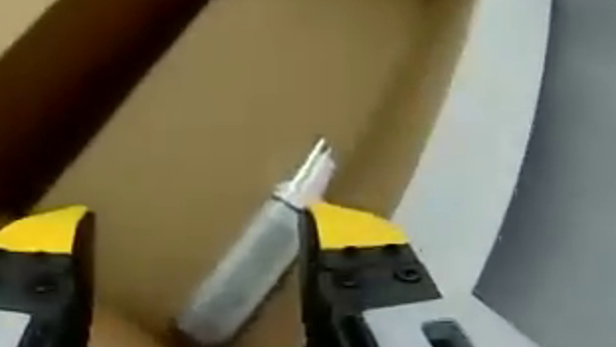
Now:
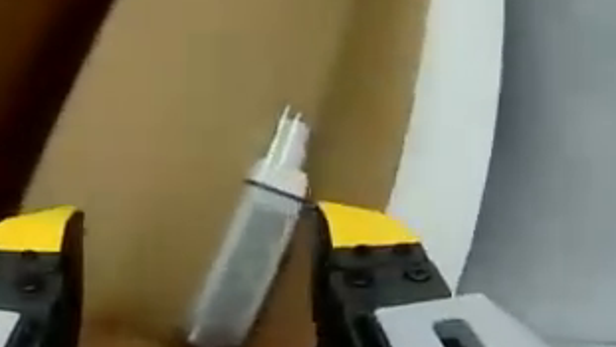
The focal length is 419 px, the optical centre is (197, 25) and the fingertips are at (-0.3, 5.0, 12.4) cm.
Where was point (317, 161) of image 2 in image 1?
[340, 195]
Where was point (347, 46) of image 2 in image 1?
[385, 101]
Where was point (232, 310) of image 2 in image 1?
[224, 307]
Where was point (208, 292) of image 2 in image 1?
[205, 289]
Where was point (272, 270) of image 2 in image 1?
[274, 277]
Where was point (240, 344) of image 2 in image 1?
[228, 338]
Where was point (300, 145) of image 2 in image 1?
[325, 177]
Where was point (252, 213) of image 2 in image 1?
[267, 225]
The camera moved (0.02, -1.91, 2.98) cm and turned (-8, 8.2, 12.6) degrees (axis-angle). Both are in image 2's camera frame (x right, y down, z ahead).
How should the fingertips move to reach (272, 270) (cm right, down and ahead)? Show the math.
In image 1: (274, 277)
Lens distortion: large, but it mostly cancels out here
Corrected for the turn = (274, 277) rotated by (8, -8.2, -12.6) degrees = (253, 185)
Shift in y = 185 - 270 = -85 px
Pixels from centre = 185 - 25 = 160 px
Depth = (focal length * move down - pixels from centre * move ahead) / shift = (419 * (-1.91) - 160 * 2.98) / (-85) = (-800.29 - 476.8) / (-85) = -1277.09 / (-85) = 15.0 cm
Right of the camera: about 3.1 cm
Down from the camera: about 10.1 cm
From the fingertips = (right, down, depth) - fingertips = (3.1, 10.1, 15.0) - (-0.3, 5.0, 12.4) = (3.4, 5.1, 2.6) cm
Between the fingers? no
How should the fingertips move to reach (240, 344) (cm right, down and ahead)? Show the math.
In image 1: (228, 338)
Lens distortion: too large to triangulate
Estimated depth: about 14.1 cm
Right of the camera: about 1.9 cm
Down from the camera: about 13.7 cm
From the fingertips = (right, down, depth) - fingertips = (1.9, 13.7, 14.1) - (-0.3, 5.0, 12.4) = (2.2, 8.7, 1.7) cm
Between the fingers? no
